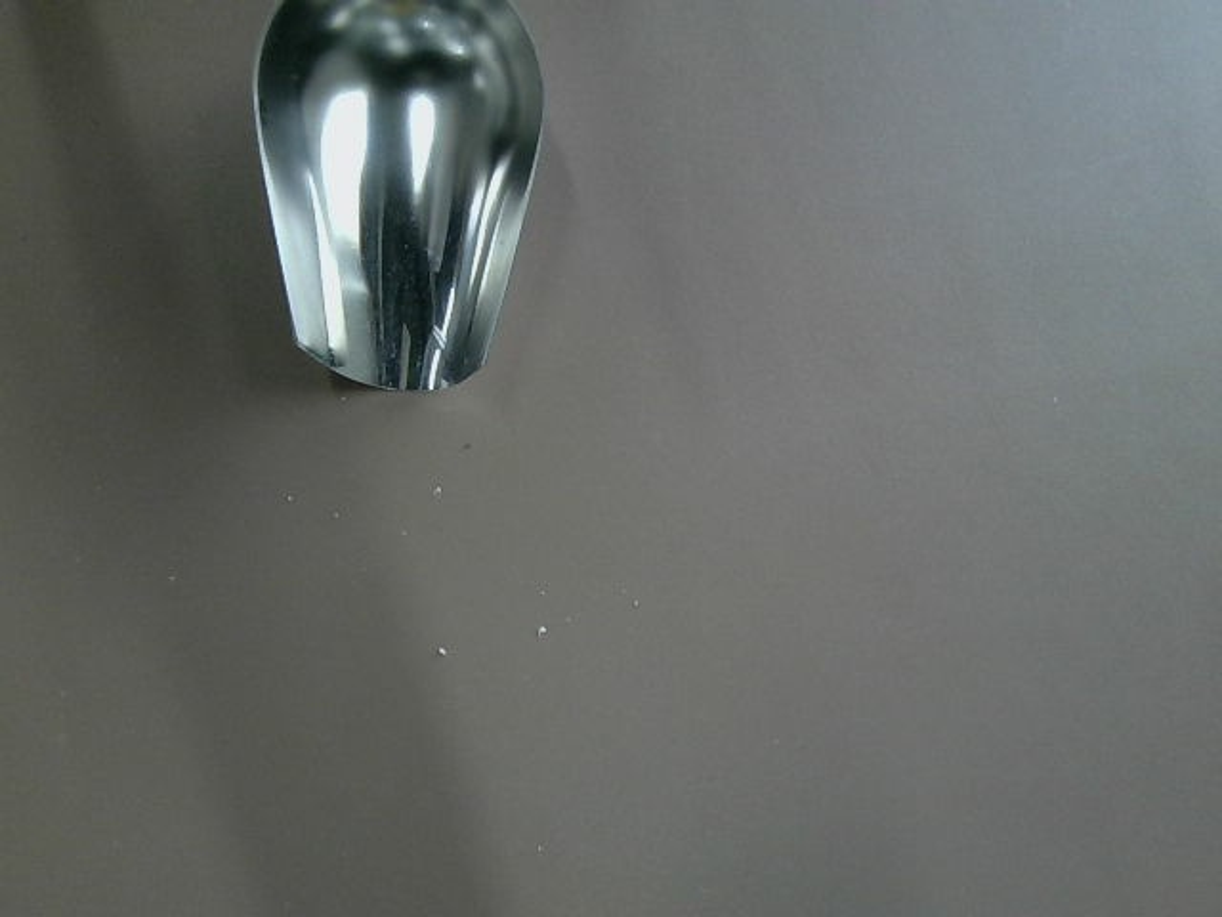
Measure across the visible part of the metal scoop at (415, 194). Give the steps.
True size ≈ 8.8 cm
Opposite edges: (270, 194), (527, 194)
Size in pixels = 527 − 270 = 257 px
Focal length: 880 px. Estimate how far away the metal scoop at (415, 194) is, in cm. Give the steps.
Distance from the camera = focal length × true size ÷ size in pixels = 880 × 8.8 ÷ 257 = 30.1 cm
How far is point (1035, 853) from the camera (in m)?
0.358
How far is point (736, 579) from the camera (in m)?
0.348
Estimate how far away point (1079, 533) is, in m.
0.353
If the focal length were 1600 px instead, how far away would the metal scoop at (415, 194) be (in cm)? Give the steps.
Distance from the camera = focal length × true size ÷ size in pixels = 1600 × 8.8 ÷ 257 = 54.8 cm
